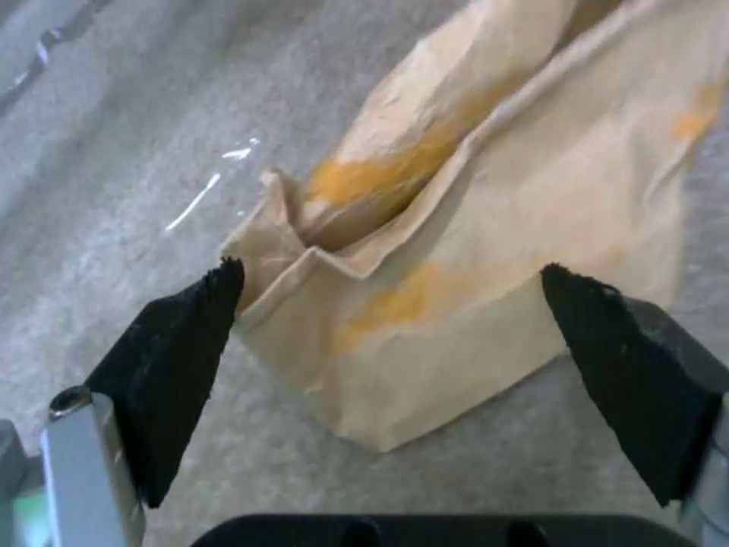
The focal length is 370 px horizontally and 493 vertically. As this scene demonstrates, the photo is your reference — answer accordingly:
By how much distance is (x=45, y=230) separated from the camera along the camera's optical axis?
0.924ft

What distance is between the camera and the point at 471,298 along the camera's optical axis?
0.135m

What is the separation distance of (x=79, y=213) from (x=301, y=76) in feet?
0.614

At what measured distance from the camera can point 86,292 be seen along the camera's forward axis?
0.794 ft

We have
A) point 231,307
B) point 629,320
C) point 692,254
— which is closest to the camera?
point 629,320

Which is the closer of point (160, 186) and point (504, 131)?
point (504, 131)

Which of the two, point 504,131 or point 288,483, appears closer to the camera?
point 504,131

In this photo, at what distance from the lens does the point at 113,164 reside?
28.7 centimetres

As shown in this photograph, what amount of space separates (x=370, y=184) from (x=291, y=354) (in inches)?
2.16

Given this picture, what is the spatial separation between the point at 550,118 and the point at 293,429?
140 mm

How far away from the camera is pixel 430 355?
0.460ft

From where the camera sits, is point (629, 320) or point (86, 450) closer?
point (86, 450)

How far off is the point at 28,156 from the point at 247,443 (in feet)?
1.075

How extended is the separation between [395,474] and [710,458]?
0.326ft

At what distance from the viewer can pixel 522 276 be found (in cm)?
13.2

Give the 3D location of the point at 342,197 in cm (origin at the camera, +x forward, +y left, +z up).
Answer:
(13.8, 0.9, 2.2)

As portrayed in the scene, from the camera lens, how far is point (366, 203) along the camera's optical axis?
140 mm

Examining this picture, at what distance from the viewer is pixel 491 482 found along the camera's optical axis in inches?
5.36

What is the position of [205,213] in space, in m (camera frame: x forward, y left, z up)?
(0.234, 0.101, 0.029)

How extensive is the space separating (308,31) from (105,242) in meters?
0.183

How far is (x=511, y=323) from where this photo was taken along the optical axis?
13.5cm

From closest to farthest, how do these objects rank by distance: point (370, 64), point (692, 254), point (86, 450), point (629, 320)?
point (86, 450), point (629, 320), point (692, 254), point (370, 64)

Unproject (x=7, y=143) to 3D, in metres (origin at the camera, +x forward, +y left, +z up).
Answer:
(0.351, 0.342, 0.093)
